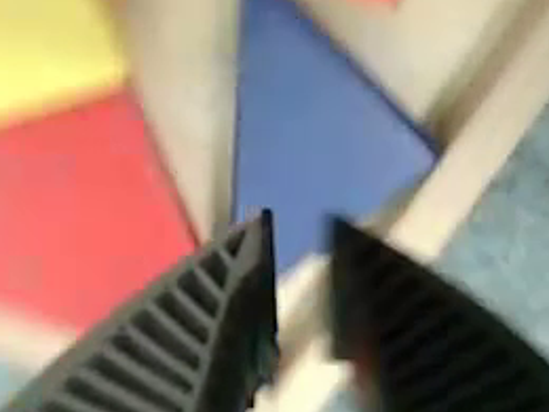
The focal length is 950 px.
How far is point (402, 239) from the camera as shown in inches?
6.86

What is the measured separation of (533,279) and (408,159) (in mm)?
45

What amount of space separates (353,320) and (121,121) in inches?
2.45

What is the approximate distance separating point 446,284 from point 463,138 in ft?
0.193

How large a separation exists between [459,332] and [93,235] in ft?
0.269

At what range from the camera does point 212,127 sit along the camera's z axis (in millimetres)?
163

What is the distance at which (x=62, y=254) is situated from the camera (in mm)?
169

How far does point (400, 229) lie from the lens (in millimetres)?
173

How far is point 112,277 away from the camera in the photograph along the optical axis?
0.172 metres

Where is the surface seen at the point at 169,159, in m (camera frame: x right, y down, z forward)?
(-0.018, -0.008, 0.166)

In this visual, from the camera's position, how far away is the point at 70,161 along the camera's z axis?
158mm

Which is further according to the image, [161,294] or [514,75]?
[514,75]

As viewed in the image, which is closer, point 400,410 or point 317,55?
point 400,410

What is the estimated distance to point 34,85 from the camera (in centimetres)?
15.0

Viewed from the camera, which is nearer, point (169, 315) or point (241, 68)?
point (169, 315)

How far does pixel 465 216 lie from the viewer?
180 mm

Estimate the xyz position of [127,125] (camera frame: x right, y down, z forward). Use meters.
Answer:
(-0.023, -0.013, 0.156)

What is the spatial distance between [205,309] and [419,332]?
0.026 meters

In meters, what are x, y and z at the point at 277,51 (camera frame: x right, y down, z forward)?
(0.000, -0.025, 0.154)

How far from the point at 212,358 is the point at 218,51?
0.219 feet

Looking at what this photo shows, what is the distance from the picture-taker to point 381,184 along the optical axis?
0.550 ft
